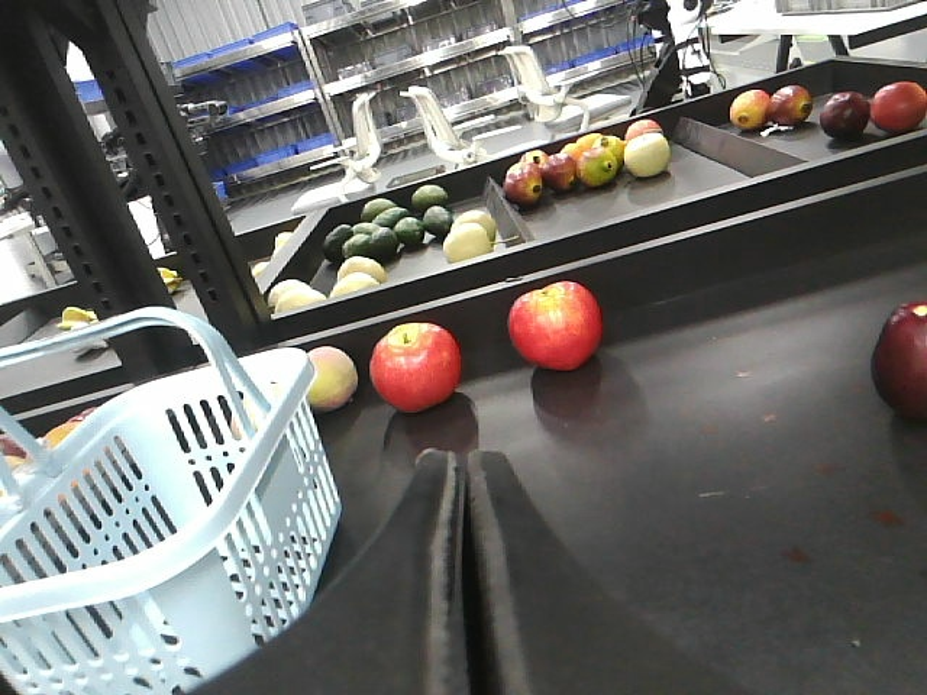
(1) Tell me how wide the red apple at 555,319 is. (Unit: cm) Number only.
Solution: 9.6
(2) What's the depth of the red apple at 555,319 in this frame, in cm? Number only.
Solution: 72.0
